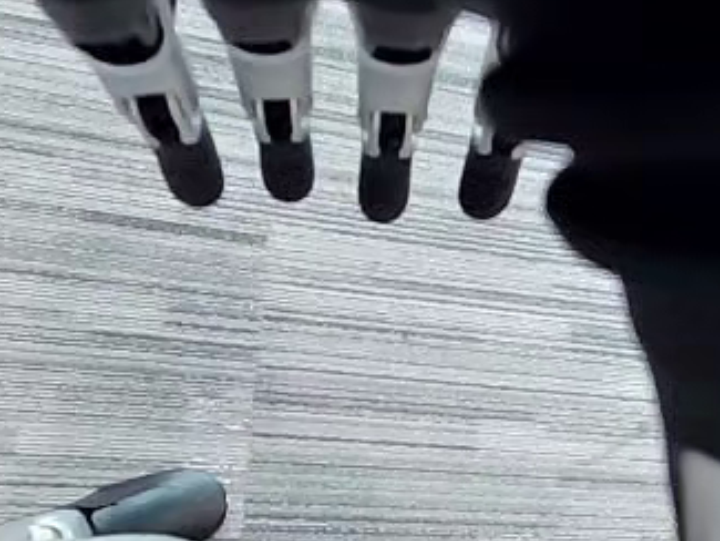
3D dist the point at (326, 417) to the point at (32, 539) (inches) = 10
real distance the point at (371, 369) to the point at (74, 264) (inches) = 11
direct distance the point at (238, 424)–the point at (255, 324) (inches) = 4
